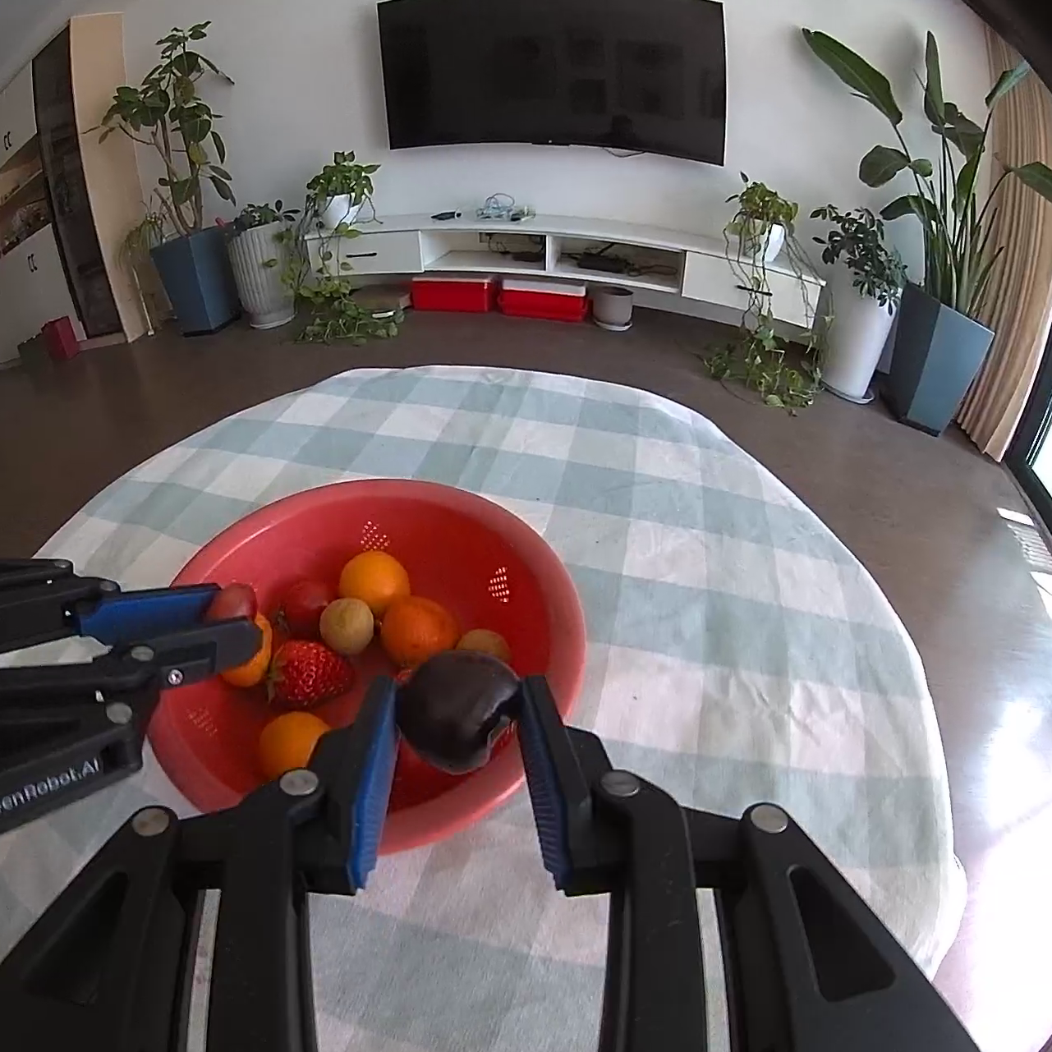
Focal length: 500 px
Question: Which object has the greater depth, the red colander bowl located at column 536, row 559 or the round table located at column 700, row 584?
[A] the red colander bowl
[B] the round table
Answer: B

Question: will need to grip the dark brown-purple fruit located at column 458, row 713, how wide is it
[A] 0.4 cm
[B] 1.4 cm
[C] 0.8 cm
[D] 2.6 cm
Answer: D

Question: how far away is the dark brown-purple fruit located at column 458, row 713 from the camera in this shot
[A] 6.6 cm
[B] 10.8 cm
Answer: B

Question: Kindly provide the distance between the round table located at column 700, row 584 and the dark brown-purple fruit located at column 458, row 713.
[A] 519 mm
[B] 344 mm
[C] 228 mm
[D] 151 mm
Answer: C

